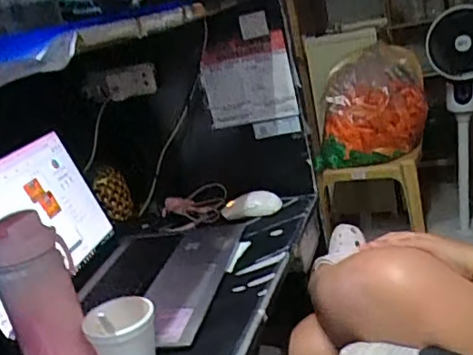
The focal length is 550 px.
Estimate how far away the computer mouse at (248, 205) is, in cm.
105.8
